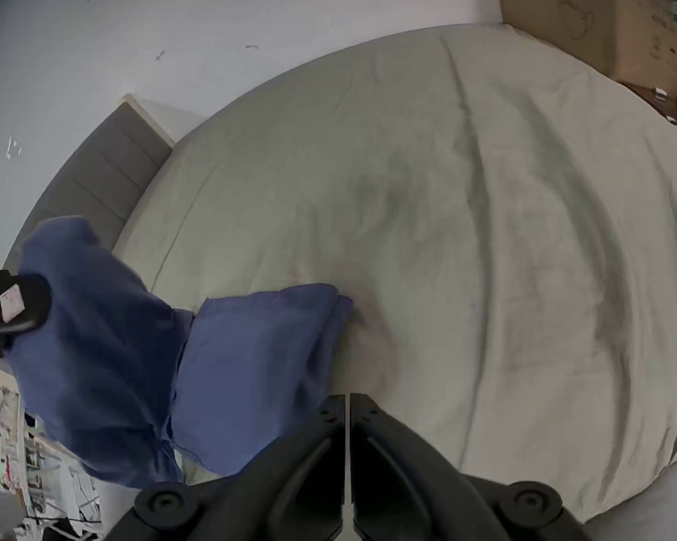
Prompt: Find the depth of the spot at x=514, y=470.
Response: The camera is 101 mm from the spot at x=514, y=470.

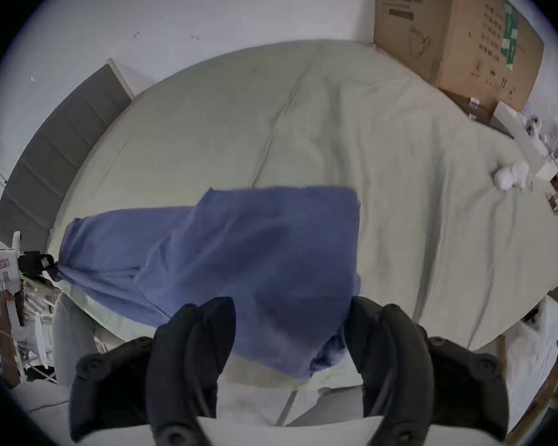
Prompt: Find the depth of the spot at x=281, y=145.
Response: The camera is 248 mm from the spot at x=281, y=145.

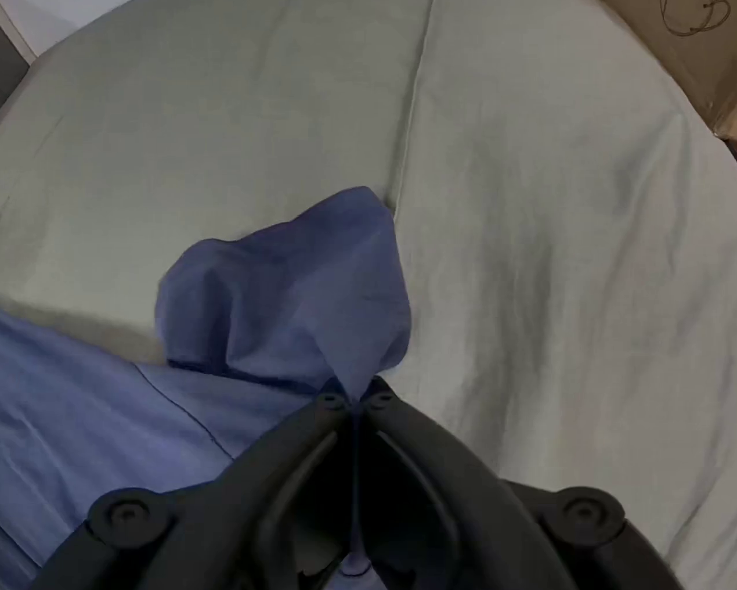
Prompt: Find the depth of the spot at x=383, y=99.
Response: The camera is 228 mm from the spot at x=383, y=99.

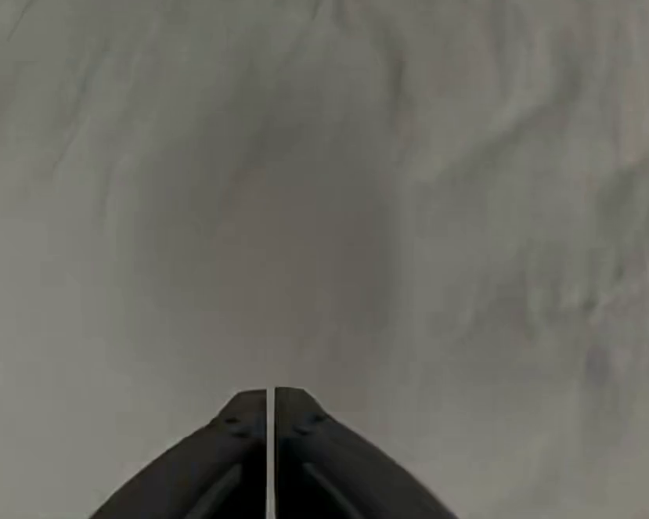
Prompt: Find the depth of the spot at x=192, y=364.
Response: The camera is 171 mm from the spot at x=192, y=364.

